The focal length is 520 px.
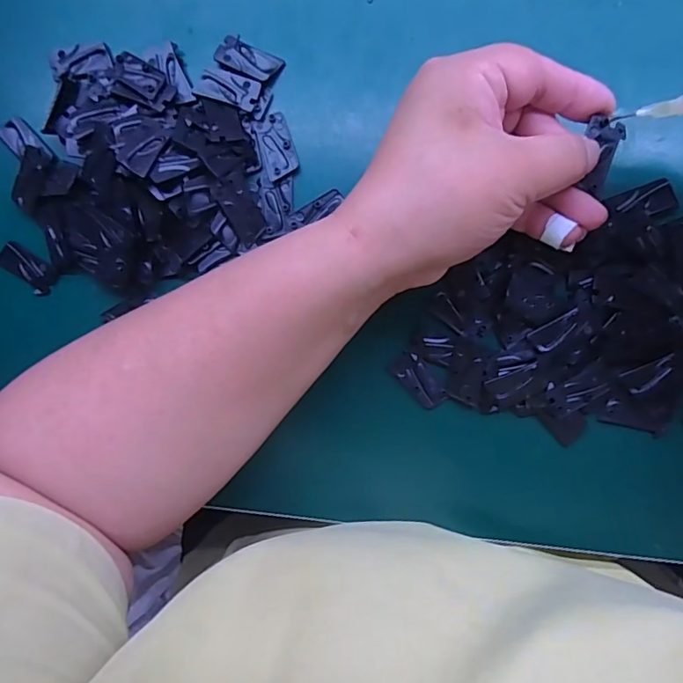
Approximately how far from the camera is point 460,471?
0.283 metres

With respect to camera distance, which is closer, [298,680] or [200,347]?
[298,680]

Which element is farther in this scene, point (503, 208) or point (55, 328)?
point (55, 328)

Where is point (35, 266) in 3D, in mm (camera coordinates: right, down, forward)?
(-171, -42, 289)

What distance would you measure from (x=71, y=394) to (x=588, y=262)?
24.9cm

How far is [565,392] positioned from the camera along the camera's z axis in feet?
0.863

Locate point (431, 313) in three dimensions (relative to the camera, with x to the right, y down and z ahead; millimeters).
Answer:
(48, -15, 274)

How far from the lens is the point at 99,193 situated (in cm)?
27.2

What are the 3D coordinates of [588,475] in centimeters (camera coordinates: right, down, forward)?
(13.0, 7.1, 27.3)

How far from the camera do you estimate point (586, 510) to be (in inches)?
10.77

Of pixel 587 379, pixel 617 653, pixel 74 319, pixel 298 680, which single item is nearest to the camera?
pixel 298 680

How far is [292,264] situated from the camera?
21.1 cm

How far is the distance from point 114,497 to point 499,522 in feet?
0.644

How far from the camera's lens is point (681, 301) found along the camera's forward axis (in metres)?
0.257

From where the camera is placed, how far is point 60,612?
0.585 ft

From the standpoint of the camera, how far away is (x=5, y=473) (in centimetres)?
21.6

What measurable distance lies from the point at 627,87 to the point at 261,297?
8.26 inches

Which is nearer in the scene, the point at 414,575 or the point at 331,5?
the point at 414,575

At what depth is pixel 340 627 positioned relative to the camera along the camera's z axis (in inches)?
7.30

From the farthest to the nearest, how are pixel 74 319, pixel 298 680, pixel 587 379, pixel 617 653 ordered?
pixel 74 319, pixel 587 379, pixel 617 653, pixel 298 680

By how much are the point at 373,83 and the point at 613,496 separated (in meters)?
0.251

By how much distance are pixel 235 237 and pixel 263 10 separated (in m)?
0.120

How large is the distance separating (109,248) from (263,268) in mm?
111
